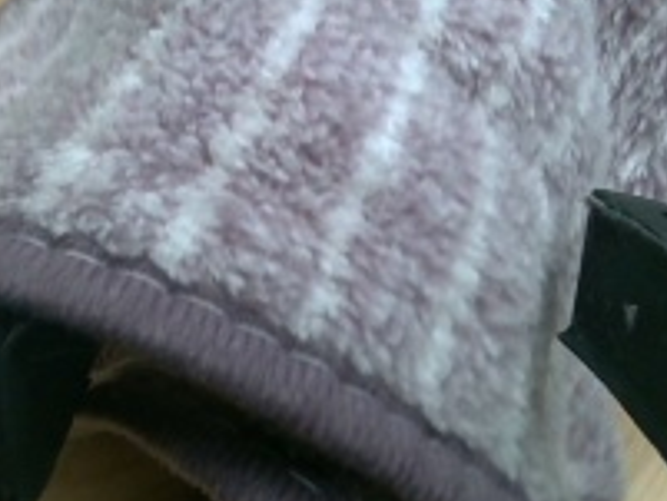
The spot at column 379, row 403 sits seven centimetres from the camera.
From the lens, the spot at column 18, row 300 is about seven centimetres away.
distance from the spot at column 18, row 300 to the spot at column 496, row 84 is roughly six centimetres
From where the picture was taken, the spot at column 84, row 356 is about nine centimetres away.
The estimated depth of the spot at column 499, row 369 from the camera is eight centimetres.
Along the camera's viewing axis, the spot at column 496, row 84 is nine centimetres out.
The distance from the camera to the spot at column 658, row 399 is eight centimetres.
